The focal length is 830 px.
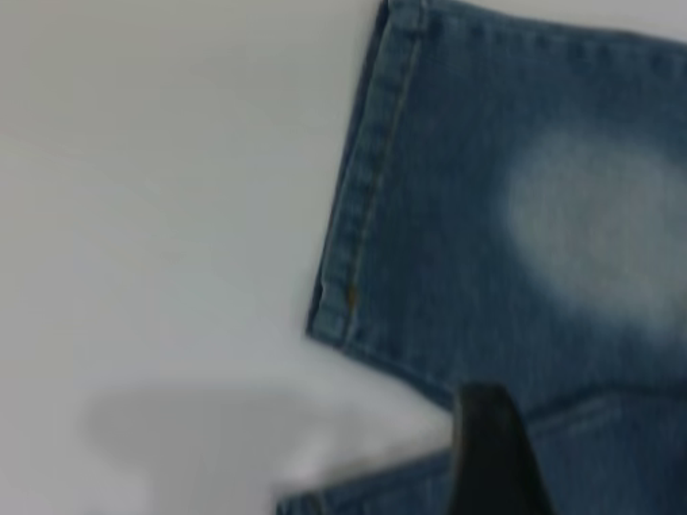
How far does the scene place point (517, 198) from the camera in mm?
420

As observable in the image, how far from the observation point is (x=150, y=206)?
400 mm

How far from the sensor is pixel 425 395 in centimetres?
39.1

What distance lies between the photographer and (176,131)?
41.2 centimetres

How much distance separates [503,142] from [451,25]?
6.9cm

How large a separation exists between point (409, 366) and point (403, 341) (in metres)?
0.012

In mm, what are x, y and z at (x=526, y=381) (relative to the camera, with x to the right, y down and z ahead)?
(87, 59, 394)

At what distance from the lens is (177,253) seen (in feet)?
1.298

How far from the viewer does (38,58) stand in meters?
0.412

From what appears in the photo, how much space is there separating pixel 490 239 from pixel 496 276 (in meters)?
0.019

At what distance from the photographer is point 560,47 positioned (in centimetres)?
44.6

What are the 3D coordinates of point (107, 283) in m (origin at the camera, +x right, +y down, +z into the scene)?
(-0.110, 0.012, 0.388)

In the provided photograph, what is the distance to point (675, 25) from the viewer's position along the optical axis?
46.7 centimetres

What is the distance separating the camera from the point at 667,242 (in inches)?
16.77

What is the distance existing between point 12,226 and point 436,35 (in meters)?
0.231

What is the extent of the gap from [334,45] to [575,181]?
14.4 centimetres

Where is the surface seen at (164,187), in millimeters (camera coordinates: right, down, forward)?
(-87, -34, 404)

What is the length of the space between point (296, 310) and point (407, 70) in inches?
5.47
